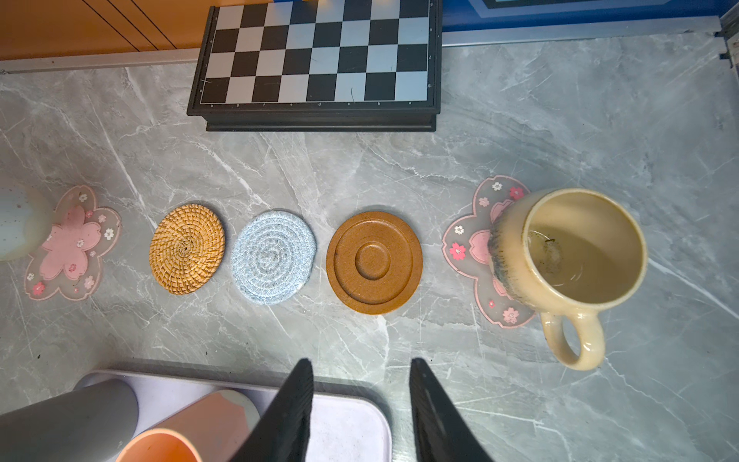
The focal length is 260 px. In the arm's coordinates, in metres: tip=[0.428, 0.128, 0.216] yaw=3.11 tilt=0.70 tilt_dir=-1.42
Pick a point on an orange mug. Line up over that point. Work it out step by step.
Orange mug: at (188, 436)
Where the gripper would land: (384, 315)
Error right in the image ≈ -0.150 m
Error up in the image ≈ -0.078 m
Image right, in the arm's axes = (cos(yaw), sin(yaw)) = (cos(3.11), sin(3.11)) = (-1.000, 0.032)
Image up, in the arm's axes = (-sin(yaw), cos(yaw)) = (-0.032, -1.000)
Move = error right * image right + error up * image up = -0.150 * (-1.000, 0.032) + (-0.078) * (-0.032, -1.000) = (0.152, 0.073) m
Goal = tip + move = (0.428, 0.128) + (0.152, 0.073) = (0.580, 0.201) m
Length of the move = sqrt(0.152^2 + 0.073^2) = 0.169 m
Lined up before the move (within 0.02 m)? 0.169 >= 0.02, so no
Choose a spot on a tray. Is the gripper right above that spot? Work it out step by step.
Tray: at (347, 424)
Where the gripper would land: (384, 315)
Error right in the image ≈ -0.041 m
Error up in the image ≈ -0.103 m
Image right, in the arm's axes = (cos(yaw), sin(yaw)) = (cos(3.11), sin(3.11)) = (-1.000, 0.032)
Image up, in the arm's axes = (-sin(yaw), cos(yaw)) = (-0.032, -1.000)
Move = error right * image right + error up * image up = -0.041 * (-1.000, 0.032) + (-0.103) * (-0.032, -1.000) = (0.044, 0.102) m
Goal = tip + move = (0.428, 0.128) + (0.044, 0.102) = (0.472, 0.230) m
Length of the move = sqrt(0.044^2 + 0.102^2) = 0.111 m
Lined up (within 0.02 m)? 0.111 >= 0.02, so no
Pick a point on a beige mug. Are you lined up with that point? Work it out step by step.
Beige mug: at (568, 247)
Where the gripper would land: (384, 315)
Error right in the image ≈ 0.185 m
Error up in the image ≈ 0.063 m
Image right, in the arm's axes = (cos(yaw), sin(yaw)) = (cos(3.11), sin(3.11)) = (-1.000, 0.032)
Image up, in the arm's axes = (-sin(yaw), cos(yaw)) = (-0.032, -1.000)
Move = error right * image right + error up * image up = 0.185 * (-1.000, 0.032) + 0.063 * (-0.032, -1.000) = (-0.187, -0.057) m
Goal = tip + move = (0.428, 0.128) + (-0.187, -0.057) = (0.241, 0.071) m
Length of the move = sqrt((-0.187)^2 + (-0.057)^2) = 0.195 m
Lined up (within 0.02 m)? 0.195 >= 0.02, so no
